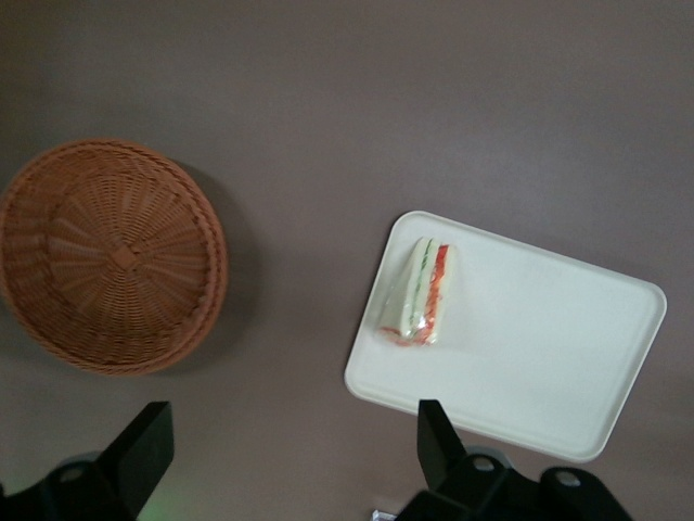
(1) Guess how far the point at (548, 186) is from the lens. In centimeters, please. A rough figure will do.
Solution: Roughly 54 cm.
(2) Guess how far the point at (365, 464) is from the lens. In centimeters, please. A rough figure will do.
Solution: Roughly 61 cm.
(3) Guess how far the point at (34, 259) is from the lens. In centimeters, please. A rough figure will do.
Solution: Roughly 55 cm.
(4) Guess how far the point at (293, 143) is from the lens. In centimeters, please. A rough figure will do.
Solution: Roughly 54 cm.
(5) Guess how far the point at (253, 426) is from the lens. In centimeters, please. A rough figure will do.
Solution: Roughly 60 cm.
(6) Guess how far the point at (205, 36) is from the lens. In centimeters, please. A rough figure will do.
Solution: Roughly 52 cm.
